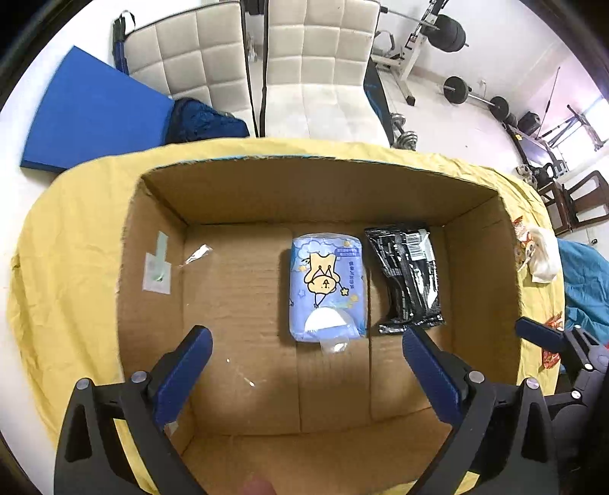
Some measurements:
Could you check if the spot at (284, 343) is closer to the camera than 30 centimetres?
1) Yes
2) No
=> 1
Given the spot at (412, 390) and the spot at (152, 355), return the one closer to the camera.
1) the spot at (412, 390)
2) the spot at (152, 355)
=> 2
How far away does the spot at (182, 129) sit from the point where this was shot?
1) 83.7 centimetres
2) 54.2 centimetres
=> 2
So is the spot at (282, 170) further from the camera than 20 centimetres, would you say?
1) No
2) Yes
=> 1
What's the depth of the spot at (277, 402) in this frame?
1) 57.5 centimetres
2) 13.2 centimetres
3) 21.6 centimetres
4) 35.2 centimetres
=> 3
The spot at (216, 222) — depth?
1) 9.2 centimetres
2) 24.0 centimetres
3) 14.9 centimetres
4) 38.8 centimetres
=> 2
